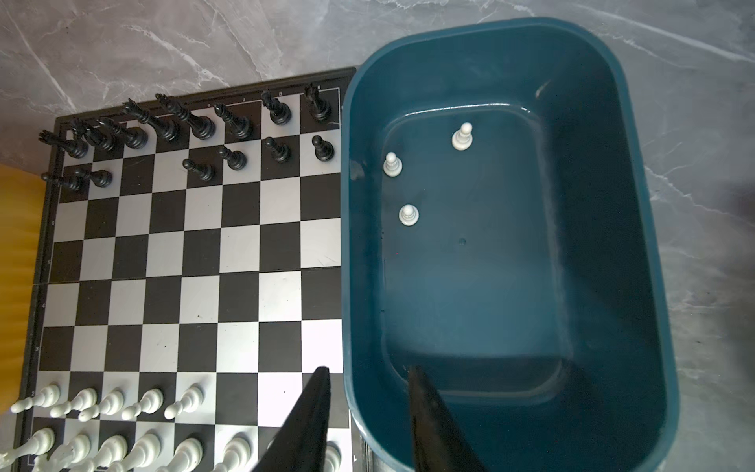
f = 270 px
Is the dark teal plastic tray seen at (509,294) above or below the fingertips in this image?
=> In the image, the dark teal plastic tray seen at (509,294) is above the fingertips.
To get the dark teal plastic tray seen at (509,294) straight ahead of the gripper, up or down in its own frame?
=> Go down.
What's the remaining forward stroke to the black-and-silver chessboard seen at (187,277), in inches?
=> The black-and-silver chessboard seen at (187,277): 4.9 in.
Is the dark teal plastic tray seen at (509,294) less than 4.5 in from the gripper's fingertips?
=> no
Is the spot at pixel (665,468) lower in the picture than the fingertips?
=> Yes.
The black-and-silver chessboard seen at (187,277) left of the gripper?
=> yes
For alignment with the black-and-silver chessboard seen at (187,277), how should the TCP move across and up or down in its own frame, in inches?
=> Move 6.0 in left and 1.9 in down.
